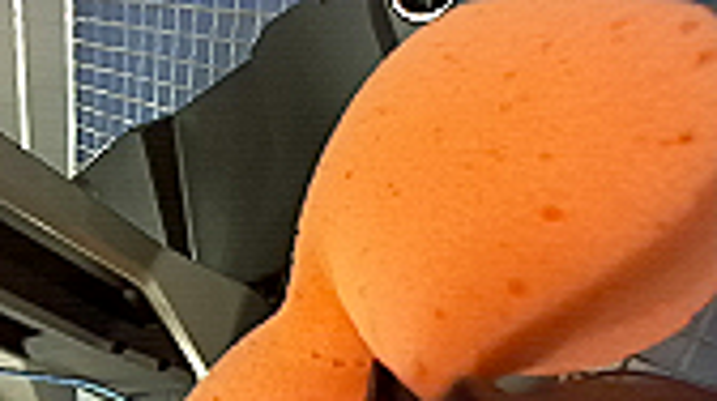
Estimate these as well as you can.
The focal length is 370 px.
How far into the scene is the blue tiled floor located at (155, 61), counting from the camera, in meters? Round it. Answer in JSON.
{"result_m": 0.78}
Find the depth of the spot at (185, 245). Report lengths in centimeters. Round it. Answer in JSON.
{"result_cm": 45}
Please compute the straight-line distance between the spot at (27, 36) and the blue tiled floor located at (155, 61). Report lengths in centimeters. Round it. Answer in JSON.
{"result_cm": 33}
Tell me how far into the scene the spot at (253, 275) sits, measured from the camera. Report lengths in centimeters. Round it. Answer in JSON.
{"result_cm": 41}
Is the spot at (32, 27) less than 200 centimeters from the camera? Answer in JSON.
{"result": true}
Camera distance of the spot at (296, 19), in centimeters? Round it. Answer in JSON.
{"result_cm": 32}
